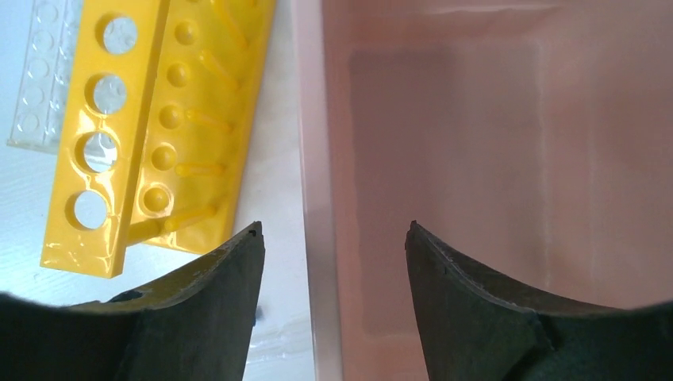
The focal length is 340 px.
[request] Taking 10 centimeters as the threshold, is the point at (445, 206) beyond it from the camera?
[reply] yes
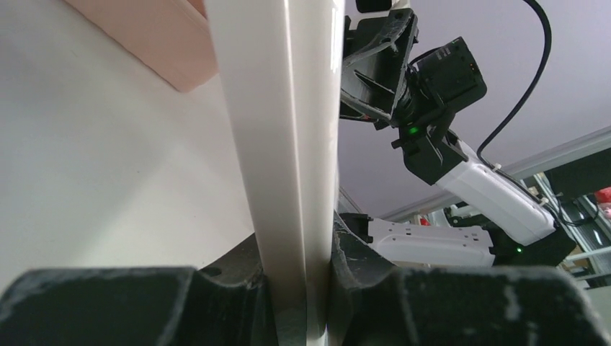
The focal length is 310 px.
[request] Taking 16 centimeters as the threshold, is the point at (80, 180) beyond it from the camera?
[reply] yes
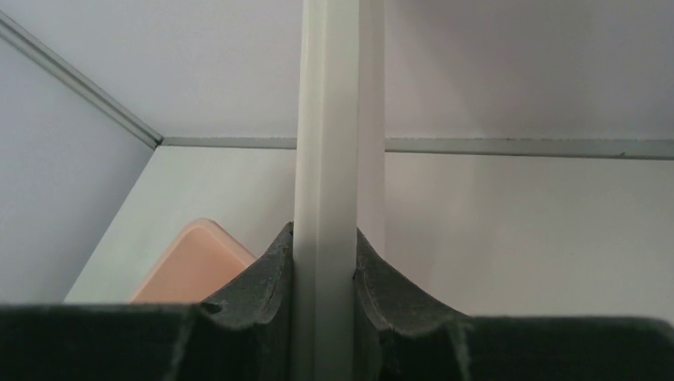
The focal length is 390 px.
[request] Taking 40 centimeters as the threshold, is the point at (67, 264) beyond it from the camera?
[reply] yes
